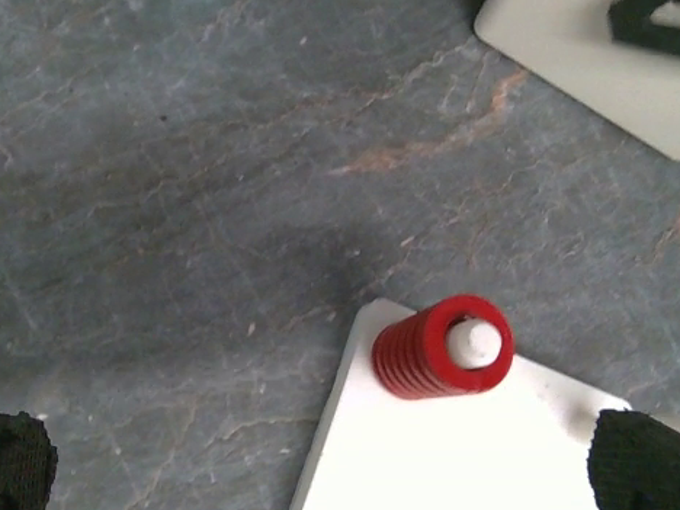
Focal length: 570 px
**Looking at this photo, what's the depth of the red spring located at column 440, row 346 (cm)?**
16.9

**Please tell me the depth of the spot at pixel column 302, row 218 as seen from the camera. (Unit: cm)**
24.2

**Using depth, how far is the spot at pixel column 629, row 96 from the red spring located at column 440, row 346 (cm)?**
18.3

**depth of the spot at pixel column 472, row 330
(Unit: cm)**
16.4

